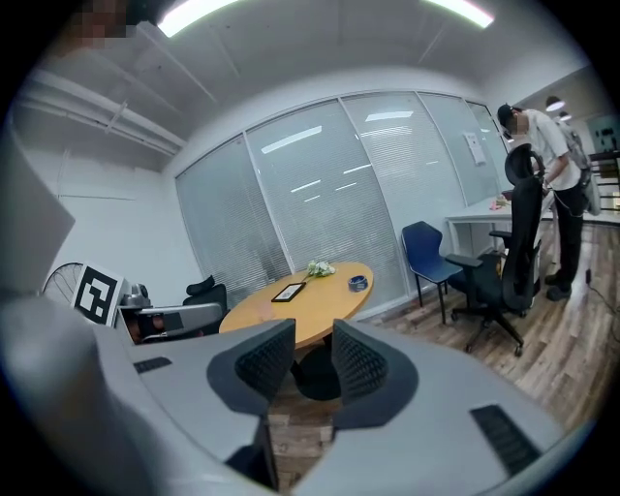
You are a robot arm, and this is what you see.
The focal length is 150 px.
Camera-to-surface at (402, 329) range? Reply in plain English.
3.6 ft.
Tell me the distance from the viewpoint to the surface at (205, 219). Reply in plain English.
Roughly 4.7 ft from the viewpoint.
What's the distance from my viewpoint to the surface at (219, 291)? Reply in plain English.
About 4.4 ft from the camera.
I'd like the distance from the camera to the surface at (440, 259). Reply in plain English.
Close to 3.8 ft.
Find the distance between the surface at (303, 230) and the camera. Reply in plain English.
Estimated at 4.6 ft.
